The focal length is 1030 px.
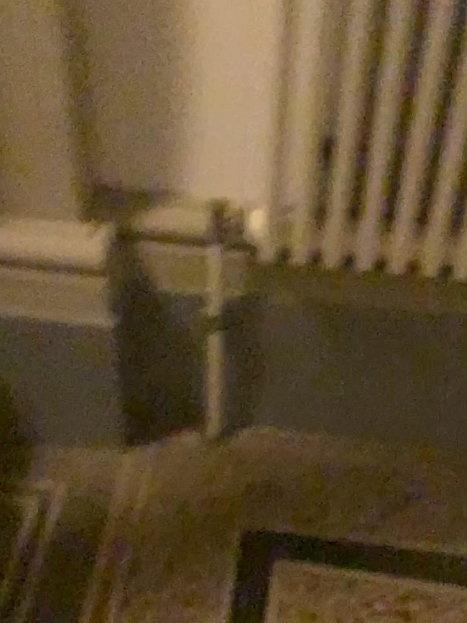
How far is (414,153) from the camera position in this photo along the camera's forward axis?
1337mm

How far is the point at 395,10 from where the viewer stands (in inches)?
49.8

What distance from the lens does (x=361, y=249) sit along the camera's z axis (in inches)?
56.9

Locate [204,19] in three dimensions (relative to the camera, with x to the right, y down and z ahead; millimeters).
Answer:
(-40, -390, 1393)

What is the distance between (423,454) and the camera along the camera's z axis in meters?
1.74

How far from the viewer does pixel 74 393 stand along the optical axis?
1.67 m

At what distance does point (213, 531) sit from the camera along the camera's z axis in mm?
1631

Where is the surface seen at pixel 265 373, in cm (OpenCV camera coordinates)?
(6, 11, 174)

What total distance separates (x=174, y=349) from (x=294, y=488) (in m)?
0.31

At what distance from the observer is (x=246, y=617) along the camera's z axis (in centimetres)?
150

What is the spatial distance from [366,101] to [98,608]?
0.82 metres

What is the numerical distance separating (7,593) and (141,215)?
0.60 m

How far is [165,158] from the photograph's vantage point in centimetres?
153

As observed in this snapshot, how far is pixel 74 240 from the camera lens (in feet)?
4.97

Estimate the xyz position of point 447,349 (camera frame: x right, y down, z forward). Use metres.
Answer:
(0.34, 0.06, 1.65)
